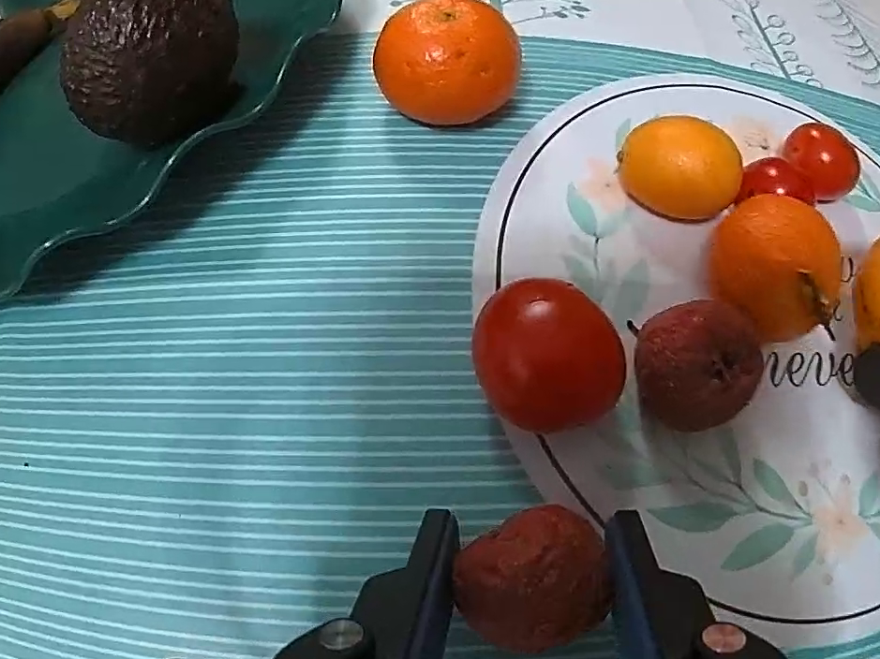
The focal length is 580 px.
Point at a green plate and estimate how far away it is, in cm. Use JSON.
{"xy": [54, 178], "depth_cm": 14.2}
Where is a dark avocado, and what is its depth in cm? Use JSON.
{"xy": [153, 38], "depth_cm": 11.2}
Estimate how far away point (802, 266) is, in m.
0.131
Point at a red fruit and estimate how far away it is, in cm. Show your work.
Pixel: (549, 355)
Edge pixels: (532, 278), (564, 429)
Size in pixels = sqrt((564 - 532)^2 + (429 - 278)^2) = 154 px
Physical size ≈ 3.4 cm
Depth = focal length * physical size / size in pixels = 580 * 3.4 / 154 = 12.8 cm
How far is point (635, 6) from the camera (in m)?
0.210
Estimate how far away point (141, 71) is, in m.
0.114
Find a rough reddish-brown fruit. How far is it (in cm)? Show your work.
Pixel: (533, 583)
Edge pixels: (470, 624), (601, 540)
Size in pixels = sqrt((601 - 470)^2 + (624 - 540)^2) = 156 px
Physical size ≈ 3.0 cm
Depth = focal length * physical size / size in pixels = 580 * 3.0 / 156 = 11.2 cm
